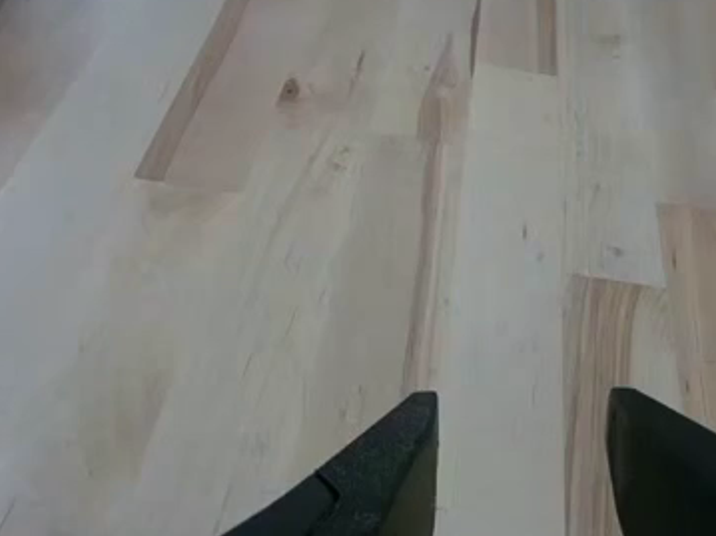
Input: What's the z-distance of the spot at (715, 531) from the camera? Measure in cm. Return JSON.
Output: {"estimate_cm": 6.2}
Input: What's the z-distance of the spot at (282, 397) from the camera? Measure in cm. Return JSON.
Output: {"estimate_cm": 21.6}
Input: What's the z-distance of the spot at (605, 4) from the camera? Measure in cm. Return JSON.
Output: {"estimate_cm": 36.6}
